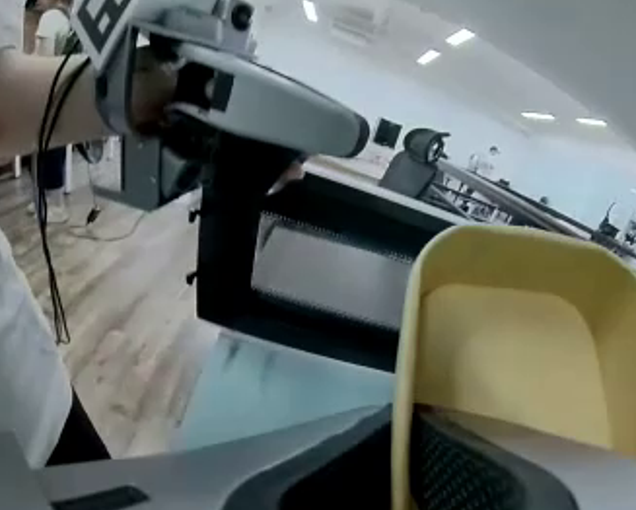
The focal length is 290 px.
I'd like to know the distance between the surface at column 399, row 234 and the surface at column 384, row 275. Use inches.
I'd say 2.6 inches.

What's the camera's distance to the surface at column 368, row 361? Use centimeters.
Maybe 39.2 centimeters.

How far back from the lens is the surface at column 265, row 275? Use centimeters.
About 39.1 centimeters from the camera.

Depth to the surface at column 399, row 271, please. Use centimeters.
That's 35.0 centimeters.

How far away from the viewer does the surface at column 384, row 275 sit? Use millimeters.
Approximately 358 millimeters.

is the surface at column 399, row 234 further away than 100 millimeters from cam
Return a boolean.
True

